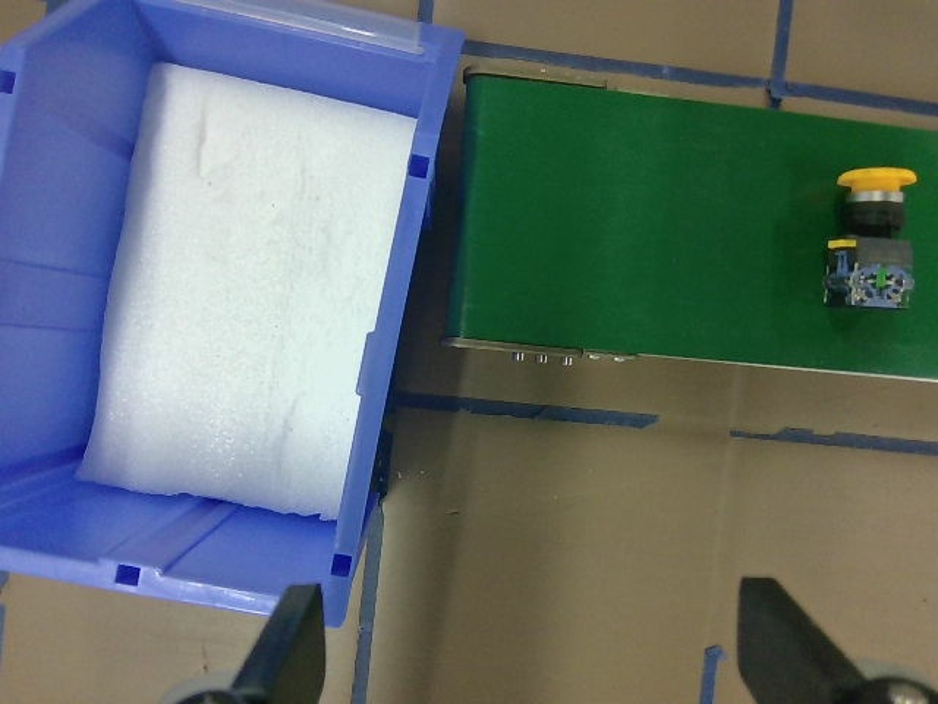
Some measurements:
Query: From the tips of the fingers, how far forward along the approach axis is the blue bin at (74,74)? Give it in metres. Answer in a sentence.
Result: Only counting the approach direction, the blue bin is forward of the fingertip plane by 0.204 meters.
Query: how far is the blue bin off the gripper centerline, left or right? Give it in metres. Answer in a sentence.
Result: I need to move sideways to line up with the blue bin, and the move is 0.217 meters to the left.
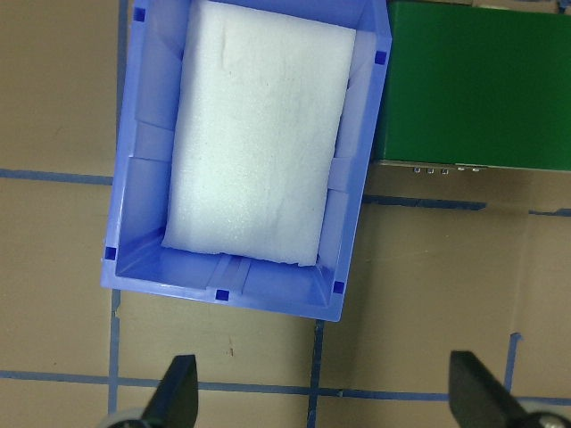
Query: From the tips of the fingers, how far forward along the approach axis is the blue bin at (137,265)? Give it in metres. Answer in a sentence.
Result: Only counting the approach direction, the blue bin is forward of the fingertip plane by 0.210 meters.
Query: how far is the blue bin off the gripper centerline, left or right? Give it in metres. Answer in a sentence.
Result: I need to move sideways to line up with the blue bin, and the move is 0.149 meters to the left.
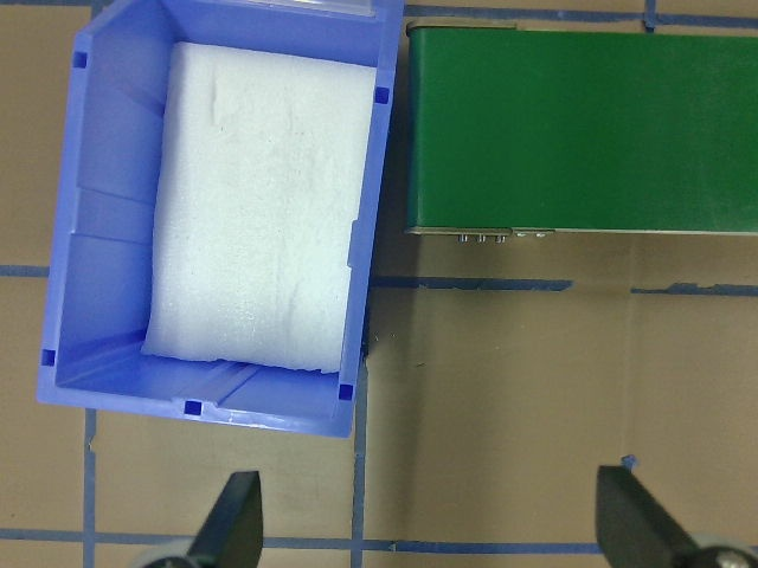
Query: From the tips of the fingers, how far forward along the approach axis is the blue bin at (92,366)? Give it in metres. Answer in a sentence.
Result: Only counting the approach direction, the blue bin is forward of the fingertip plane by 0.224 meters.
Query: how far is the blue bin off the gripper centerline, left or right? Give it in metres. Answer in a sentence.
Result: I need to move sideways to line up with the blue bin, and the move is 0.218 meters to the left.
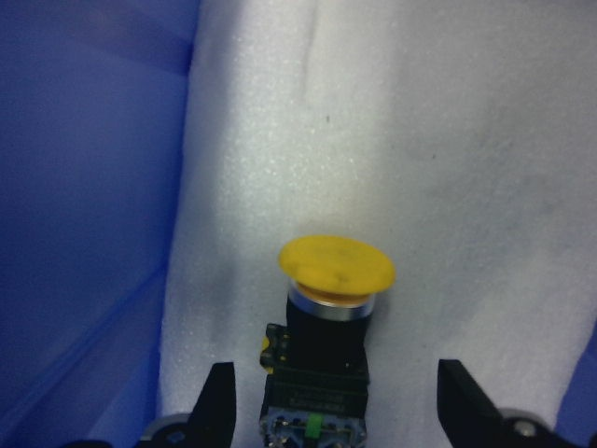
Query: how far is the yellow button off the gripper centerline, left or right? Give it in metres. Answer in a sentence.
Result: I need to move sideways to line up with the yellow button, and the move is 0.003 meters to the left.
